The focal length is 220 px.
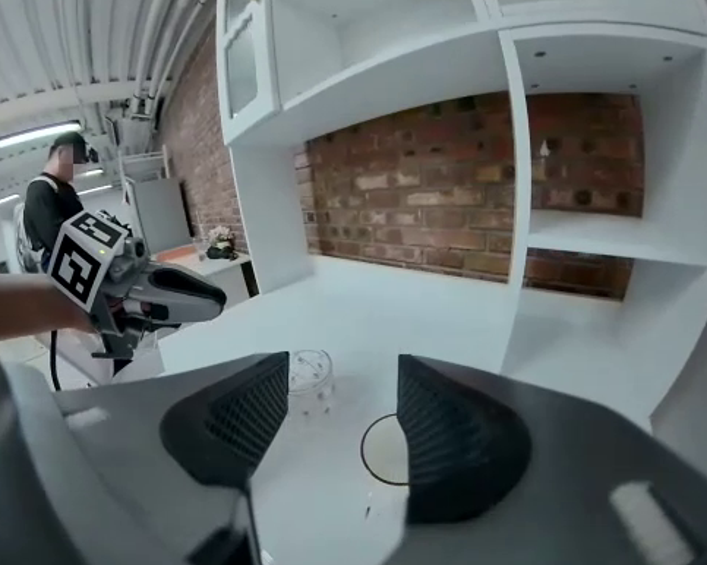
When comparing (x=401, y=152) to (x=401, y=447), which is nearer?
(x=401, y=447)

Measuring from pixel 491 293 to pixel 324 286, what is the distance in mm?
531

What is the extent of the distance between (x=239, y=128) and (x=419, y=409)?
679 millimetres

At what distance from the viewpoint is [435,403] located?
78 millimetres

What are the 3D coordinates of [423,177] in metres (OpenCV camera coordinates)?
(0.200, -0.288, 0.565)

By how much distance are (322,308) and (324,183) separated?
0.473 metres

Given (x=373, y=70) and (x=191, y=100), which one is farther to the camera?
(x=191, y=100)

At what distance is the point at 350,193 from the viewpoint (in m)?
0.739

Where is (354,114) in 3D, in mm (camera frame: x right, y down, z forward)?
(7, -422, 468)

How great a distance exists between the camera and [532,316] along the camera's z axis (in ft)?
1.484

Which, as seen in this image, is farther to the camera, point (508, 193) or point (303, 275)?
point (303, 275)

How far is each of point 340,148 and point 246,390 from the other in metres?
0.790

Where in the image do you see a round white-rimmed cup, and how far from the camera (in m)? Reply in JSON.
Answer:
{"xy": [385, 451], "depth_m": 0.282}

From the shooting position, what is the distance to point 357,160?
2.171 ft

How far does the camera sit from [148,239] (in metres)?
1.906

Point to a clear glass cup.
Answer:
(308, 378)

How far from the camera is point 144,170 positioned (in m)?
2.363

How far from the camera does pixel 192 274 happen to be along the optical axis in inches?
10.19

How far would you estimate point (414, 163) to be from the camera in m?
0.559
